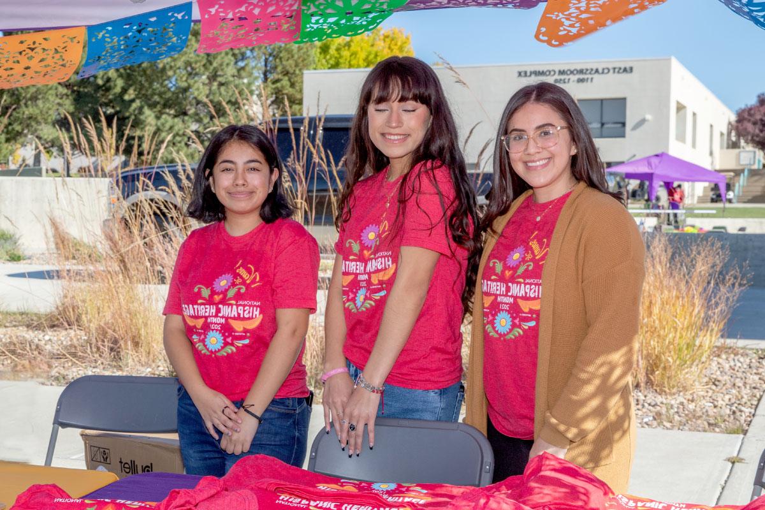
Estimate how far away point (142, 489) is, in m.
1.857
